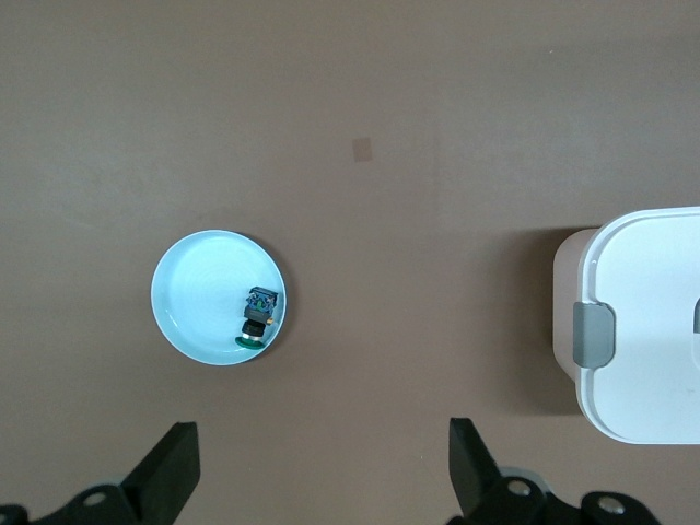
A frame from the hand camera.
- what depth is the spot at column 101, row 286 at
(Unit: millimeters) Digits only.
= 593
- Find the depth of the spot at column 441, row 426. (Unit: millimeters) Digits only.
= 587
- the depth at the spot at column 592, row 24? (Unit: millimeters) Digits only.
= 521
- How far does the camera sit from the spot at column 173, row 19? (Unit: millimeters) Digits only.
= 547
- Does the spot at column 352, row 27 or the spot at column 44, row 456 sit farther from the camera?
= spot at column 44, row 456
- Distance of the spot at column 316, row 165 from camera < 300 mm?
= no
